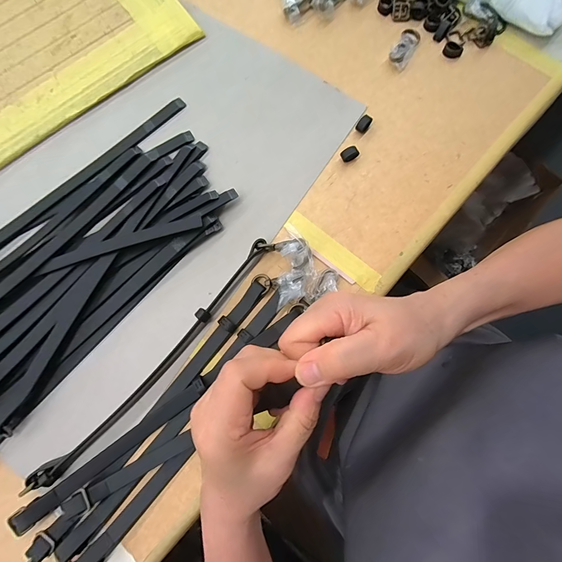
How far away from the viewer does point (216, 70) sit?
1.321ft

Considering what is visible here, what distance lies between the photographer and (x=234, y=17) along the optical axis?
16.44 inches

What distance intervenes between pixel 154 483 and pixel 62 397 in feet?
0.436

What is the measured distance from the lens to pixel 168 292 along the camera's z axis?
35.5 cm

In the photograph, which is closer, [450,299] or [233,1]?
[450,299]

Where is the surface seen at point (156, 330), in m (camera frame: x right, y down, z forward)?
(-0.135, 0.053, 0.347)

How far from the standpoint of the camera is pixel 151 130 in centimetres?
39.1

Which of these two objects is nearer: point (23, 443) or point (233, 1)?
point (23, 443)

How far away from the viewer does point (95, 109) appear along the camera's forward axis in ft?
1.299

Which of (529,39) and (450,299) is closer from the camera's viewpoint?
(450,299)

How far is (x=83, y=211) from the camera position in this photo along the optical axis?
0.370 meters

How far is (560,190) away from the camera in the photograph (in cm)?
86.4

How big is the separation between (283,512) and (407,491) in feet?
1.344

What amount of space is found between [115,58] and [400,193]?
393mm

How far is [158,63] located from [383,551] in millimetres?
543

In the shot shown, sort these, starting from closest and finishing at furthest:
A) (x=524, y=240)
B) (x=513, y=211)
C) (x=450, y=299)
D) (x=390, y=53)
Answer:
(x=450, y=299) → (x=524, y=240) → (x=390, y=53) → (x=513, y=211)

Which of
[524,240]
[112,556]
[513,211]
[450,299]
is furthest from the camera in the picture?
[513,211]

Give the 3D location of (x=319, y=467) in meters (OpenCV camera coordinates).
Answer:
(0.052, 0.254, 0.437)

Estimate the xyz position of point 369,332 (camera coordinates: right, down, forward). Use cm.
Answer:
(5.6, 3.3, 20.2)

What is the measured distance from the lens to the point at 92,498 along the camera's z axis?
0.300 metres

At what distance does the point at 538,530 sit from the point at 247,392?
6.73 inches

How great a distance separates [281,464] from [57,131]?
0.450 metres

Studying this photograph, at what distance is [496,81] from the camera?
0.393 meters
